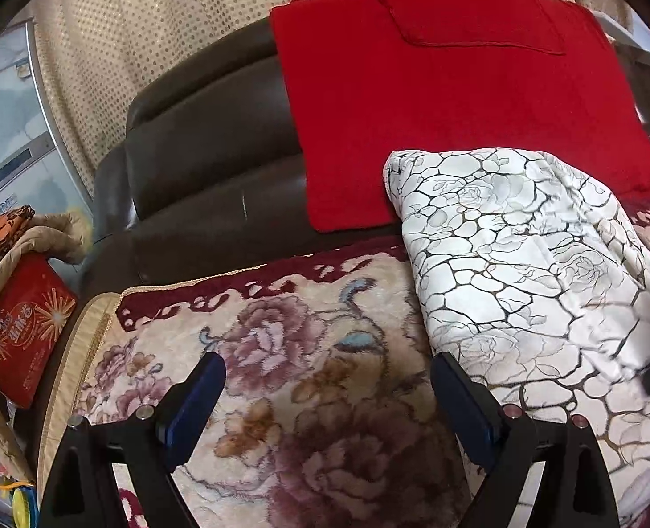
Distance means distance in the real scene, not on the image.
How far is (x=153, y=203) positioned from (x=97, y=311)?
28.2 cm

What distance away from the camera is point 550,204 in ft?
0.58

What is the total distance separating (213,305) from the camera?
376 mm

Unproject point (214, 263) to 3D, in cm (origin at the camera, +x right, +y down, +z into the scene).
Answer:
(-20.2, -0.2, 47.1)

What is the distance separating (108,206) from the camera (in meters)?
0.63

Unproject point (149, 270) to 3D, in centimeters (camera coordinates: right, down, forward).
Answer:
(-39.6, 1.0, 52.6)

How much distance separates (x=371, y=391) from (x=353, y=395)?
0.048 feet

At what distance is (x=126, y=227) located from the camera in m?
0.60

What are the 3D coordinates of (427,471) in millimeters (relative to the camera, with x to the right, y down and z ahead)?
(66, 130, 127)

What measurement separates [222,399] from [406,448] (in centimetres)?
18.4

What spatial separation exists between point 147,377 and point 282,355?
212 millimetres

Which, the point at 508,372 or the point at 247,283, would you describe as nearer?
the point at 508,372

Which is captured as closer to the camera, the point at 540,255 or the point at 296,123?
the point at 540,255

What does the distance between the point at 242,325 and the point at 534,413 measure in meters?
0.30

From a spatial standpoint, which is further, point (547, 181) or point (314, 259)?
point (314, 259)

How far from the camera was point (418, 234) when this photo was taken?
0.23 meters

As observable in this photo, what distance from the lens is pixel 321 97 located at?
0.39 meters

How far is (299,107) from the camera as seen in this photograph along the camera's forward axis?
393 mm

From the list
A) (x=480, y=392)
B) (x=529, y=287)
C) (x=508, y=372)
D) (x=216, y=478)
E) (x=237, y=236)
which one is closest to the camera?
(x=480, y=392)

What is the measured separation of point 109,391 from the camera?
0.29 meters

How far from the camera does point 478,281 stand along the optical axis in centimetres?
16.6

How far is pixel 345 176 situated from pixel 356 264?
14.2 centimetres

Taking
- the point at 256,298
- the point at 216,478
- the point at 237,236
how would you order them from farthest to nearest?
the point at 237,236, the point at 256,298, the point at 216,478
